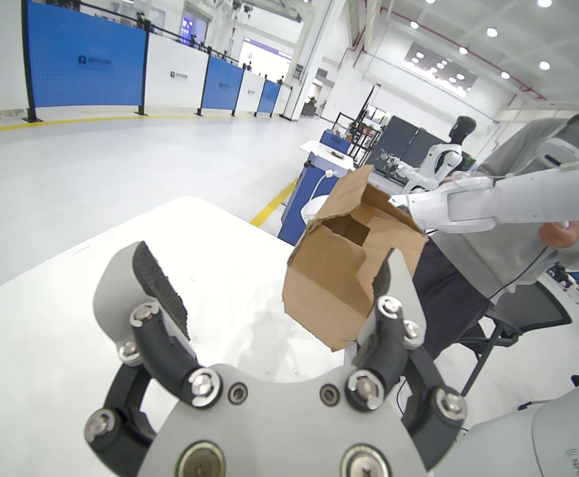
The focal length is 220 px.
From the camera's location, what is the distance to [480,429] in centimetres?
29.4

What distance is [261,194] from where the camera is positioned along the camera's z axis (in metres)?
2.419

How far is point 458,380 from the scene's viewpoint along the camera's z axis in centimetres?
136.8

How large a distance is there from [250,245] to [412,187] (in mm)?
2284

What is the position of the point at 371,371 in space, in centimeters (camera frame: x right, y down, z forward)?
(2.8, 4.0, 6.7)

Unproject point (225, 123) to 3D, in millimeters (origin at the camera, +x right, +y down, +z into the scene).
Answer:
(-1070, -2303, 4119)

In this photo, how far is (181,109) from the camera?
3783 mm

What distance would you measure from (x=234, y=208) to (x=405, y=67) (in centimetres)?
691.2

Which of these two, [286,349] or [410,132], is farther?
[410,132]

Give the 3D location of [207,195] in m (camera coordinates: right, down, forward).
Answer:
(-0.679, -0.442, 1.993)

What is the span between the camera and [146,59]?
2.576 meters

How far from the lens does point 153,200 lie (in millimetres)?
1645

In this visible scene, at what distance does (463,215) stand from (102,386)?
27.09 inches

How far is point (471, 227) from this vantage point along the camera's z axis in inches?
17.01

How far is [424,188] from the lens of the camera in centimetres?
212.5

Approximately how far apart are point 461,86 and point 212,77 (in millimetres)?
6385

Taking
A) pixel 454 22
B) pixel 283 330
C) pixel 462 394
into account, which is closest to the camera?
pixel 283 330

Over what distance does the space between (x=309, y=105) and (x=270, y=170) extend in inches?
198.14

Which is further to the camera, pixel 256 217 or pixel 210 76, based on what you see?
pixel 210 76

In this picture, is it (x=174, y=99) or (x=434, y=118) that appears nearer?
(x=174, y=99)

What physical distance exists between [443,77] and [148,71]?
704.1cm

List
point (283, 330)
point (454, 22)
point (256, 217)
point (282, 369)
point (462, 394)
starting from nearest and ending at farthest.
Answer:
1. point (282, 369)
2. point (283, 330)
3. point (462, 394)
4. point (256, 217)
5. point (454, 22)

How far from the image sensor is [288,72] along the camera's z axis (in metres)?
5.865
